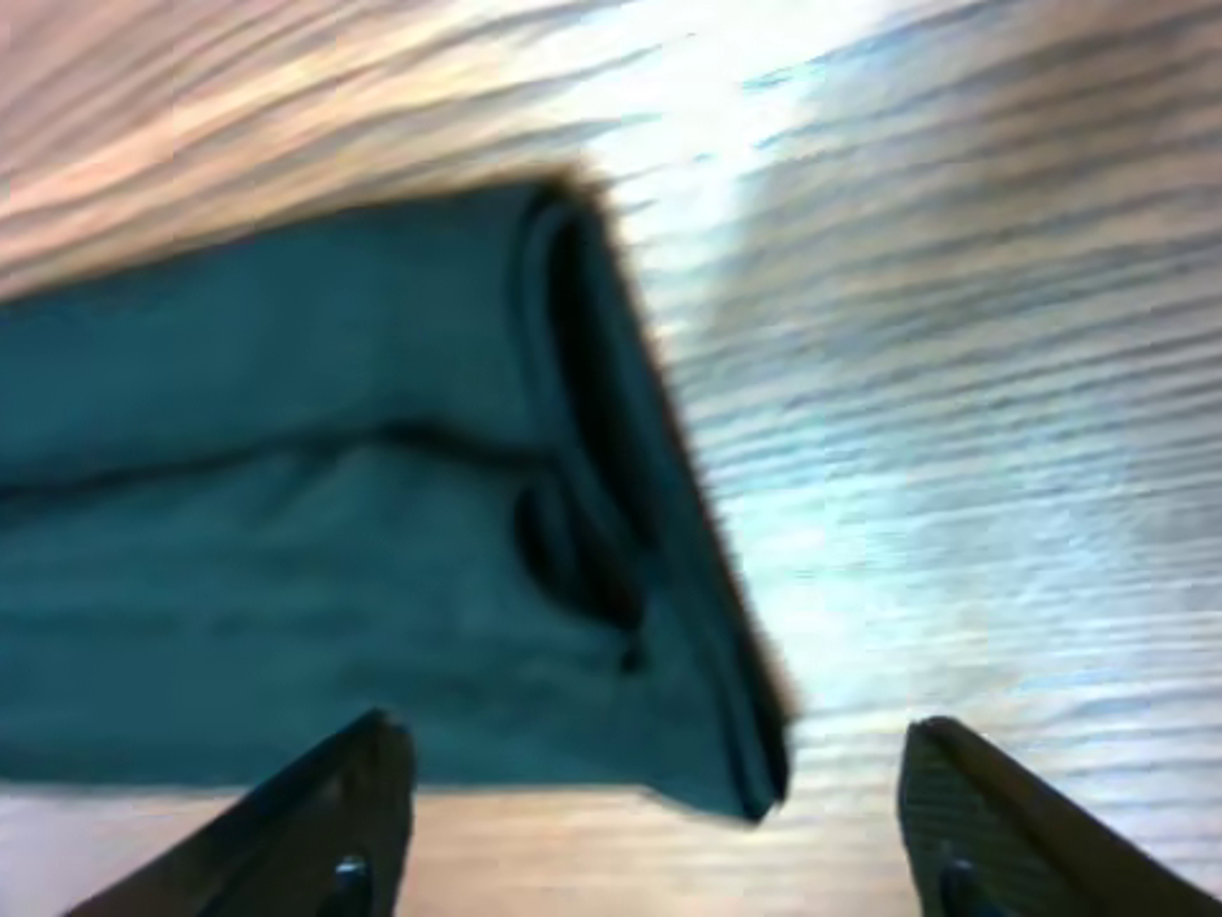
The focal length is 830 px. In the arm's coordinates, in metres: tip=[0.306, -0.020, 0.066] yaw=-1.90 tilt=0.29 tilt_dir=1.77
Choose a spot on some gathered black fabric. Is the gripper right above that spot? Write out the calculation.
Gathered black fabric: at (273, 487)
Spot straight below the gripper: (758, 425)
Gap right in the image ≈ -0.113 m
Gap up in the image ≈ -0.033 m
Image right, in the arm's axes = (cos(yaw), sin(yaw)) = (cos(-1.90), sin(-1.90)) = (-0.323, -0.946)
Image up, in the arm's axes = (-sin(yaw), cos(yaw)) = (0.946, -0.323)
Move = gap right × image right + gap up × image up = -0.113 × (-0.323, -0.946) + (-0.033) × (0.946, -0.323) = (0.005, 0.118) m
Goal = tip + move = (0.306, -0.020) + (0.005, 0.118) = (0.311, 0.098) m
Distance to move = √(0.005² + 0.118²) = 0.118 m
Lined up (within 0.02 m)? 0.118 ≥ 0.02, so no
